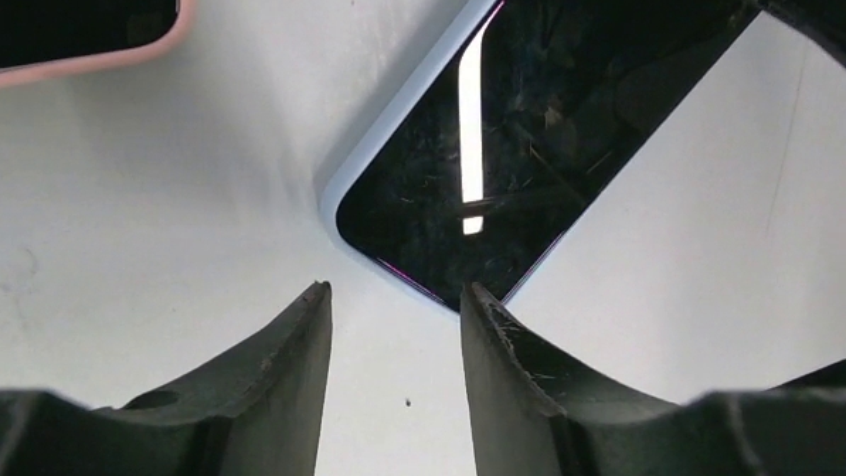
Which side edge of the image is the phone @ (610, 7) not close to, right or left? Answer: left
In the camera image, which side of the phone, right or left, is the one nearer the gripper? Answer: left
